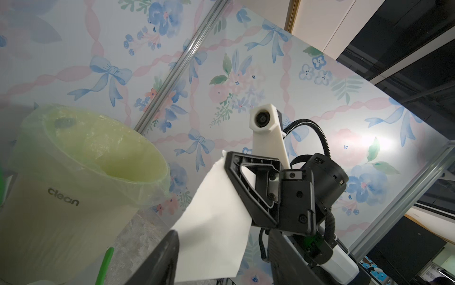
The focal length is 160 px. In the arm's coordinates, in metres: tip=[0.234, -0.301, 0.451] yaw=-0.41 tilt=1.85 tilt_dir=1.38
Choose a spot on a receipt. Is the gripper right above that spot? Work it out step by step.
Receipt: at (216, 217)
Going straight down, the gripper lands at: (198, 269)
Gap right in the image ≈ -0.005 m, ignoring height (the point only appears right of the landing spot because of the viewpoint)
Gap up in the image ≈ 0.017 m
Image right, in the arm's axes = (cos(yaw), sin(yaw)) = (cos(-0.41), sin(-0.41)) = (0.917, -0.399)
Image up, in the arm's axes = (-sin(yaw), cos(yaw)) = (0.399, 0.917)
Move = gap right × image right + gap up × image up = -0.005 × (0.917, -0.399) + 0.017 × (0.399, 0.917) = (0.002, 0.018) m
New position = tip + move = (0.234, -0.301) + (0.002, 0.018) = (0.236, -0.283) m
Distance to move = √(0.002² + 0.018²) = 0.018 m
Lined up (within 0.02 m)? 0.018 < 0.02, so yes
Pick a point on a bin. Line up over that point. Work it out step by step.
Bin: at (74, 177)
Going straight down, the gripper lands at: (198, 269)
Gap right in the image ≈ -0.185 m
Gap up in the image ≈ 0.160 m
Image right, in the arm's axes = (cos(yaw), sin(yaw)) = (cos(-0.41), sin(-0.41)) = (0.917, -0.399)
Image up, in the arm's axes = (-sin(yaw), cos(yaw)) = (0.399, 0.917)
Move = gap right × image right + gap up × image up = -0.185 × (0.917, -0.399) + 0.160 × (0.399, 0.917) = (-0.106, 0.221) m
New position = tip + move = (0.234, -0.301) + (-0.106, 0.221) = (0.128, -0.080) m
Distance to move = √((-0.106)² + 0.221²) = 0.245 m
Already lined up (within 0.02 m)? 0.245 ≥ 0.02, so no
